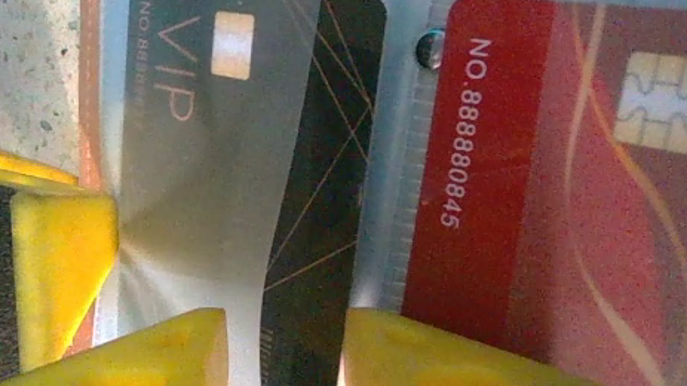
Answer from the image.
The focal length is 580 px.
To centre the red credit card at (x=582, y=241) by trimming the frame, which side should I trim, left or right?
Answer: left
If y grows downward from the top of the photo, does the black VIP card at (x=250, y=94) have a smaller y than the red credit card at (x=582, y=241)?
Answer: yes
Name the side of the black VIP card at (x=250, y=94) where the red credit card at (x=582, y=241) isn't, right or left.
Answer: left
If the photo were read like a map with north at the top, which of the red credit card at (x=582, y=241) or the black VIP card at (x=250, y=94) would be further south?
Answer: the red credit card
